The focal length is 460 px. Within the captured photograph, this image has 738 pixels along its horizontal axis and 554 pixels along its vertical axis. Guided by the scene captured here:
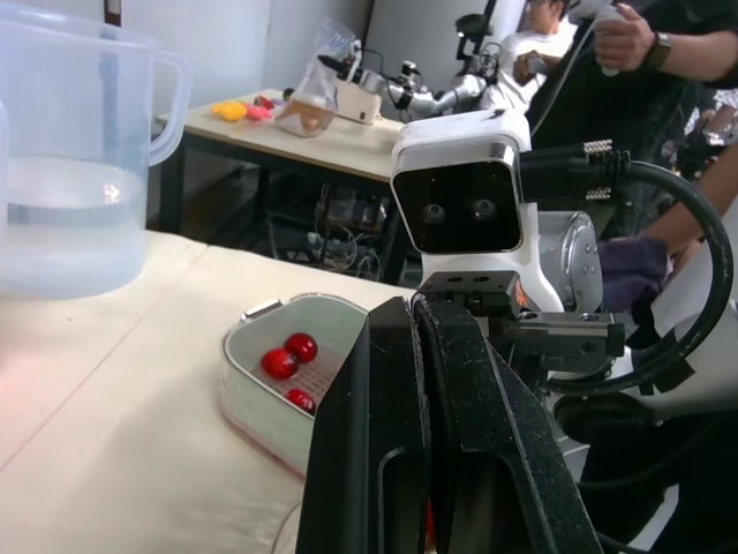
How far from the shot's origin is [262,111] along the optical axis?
1.453m

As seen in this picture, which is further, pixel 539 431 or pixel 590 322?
pixel 590 322

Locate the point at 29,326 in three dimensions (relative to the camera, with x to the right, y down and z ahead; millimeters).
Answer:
(-324, 45, 426)

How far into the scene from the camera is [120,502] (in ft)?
0.987

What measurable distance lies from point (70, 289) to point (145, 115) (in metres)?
0.198

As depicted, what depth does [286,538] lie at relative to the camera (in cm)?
29.8

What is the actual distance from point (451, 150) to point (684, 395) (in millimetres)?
270

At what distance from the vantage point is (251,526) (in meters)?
0.304

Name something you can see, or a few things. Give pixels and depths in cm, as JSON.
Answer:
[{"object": "white rounded colander", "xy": [249, 397], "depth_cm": 33.1}]

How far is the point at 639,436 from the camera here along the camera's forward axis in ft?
1.063

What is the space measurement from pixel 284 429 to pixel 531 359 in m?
0.219

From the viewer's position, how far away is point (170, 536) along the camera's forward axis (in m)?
0.289

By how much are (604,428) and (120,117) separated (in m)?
0.510

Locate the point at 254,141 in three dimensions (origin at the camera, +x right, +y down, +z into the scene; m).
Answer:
(-0.305, -0.360, 1.190)

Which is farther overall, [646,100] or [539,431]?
[646,100]

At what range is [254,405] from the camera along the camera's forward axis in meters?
0.331

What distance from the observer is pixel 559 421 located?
1.117ft

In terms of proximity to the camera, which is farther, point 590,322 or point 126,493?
point 126,493
